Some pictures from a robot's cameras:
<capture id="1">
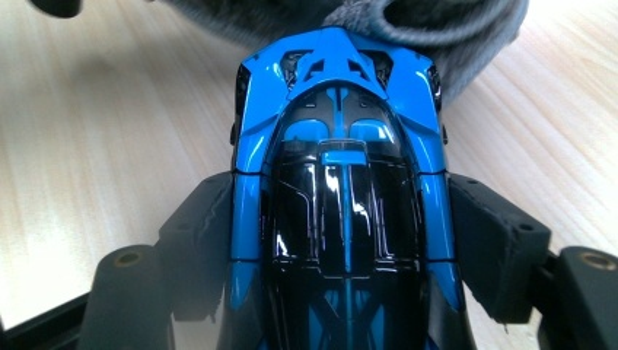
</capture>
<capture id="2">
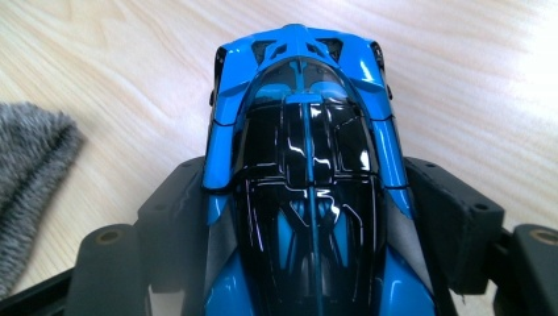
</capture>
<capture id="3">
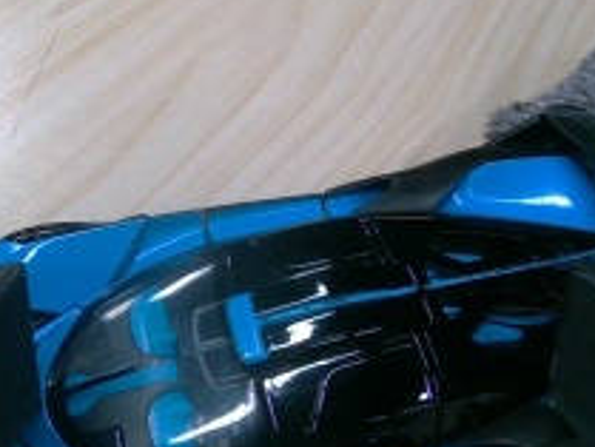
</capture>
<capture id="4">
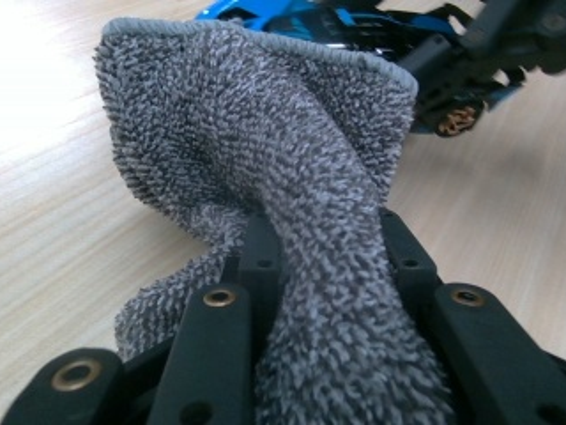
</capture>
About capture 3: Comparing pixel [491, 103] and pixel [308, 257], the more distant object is pixel [491, 103].
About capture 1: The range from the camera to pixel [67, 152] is 0.167 m.
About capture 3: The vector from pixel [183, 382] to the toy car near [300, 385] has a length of 0.019 m.
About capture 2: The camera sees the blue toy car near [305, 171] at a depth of 0.073 m.
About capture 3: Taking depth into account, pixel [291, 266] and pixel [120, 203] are 0.062 m apart.
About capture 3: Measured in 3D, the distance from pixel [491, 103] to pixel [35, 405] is 0.145 m.
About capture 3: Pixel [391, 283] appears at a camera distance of 0.100 m.
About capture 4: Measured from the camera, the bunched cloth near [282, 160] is 0.089 m away.
